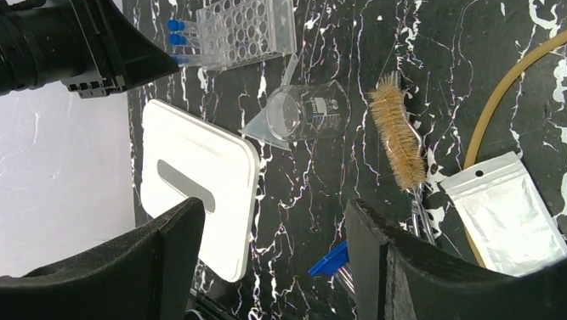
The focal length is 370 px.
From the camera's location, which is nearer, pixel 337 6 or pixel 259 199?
pixel 337 6

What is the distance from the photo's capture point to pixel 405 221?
0.343 m

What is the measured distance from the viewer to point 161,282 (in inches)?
3.96

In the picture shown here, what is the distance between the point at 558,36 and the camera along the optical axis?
24.1 cm

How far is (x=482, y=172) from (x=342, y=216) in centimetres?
15.4

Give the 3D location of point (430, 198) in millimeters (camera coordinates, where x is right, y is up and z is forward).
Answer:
(130, -34, 322)

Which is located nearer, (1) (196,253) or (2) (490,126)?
(1) (196,253)

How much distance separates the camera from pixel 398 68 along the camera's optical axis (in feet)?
1.075

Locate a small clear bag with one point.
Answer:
(507, 219)

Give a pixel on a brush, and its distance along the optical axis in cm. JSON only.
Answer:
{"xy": [397, 131], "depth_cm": 30.0}

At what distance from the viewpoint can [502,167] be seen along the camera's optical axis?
10.73 inches

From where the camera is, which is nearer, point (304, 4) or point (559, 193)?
point (559, 193)

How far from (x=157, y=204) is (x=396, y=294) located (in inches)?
24.64

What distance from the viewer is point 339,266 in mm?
362

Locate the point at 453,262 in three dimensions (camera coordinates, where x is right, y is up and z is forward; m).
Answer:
(0.037, -0.022, 0.079)

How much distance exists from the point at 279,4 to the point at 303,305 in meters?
0.351

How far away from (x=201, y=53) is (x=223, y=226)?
0.237m

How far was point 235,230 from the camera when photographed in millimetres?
512

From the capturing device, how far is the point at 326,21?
0.375 metres
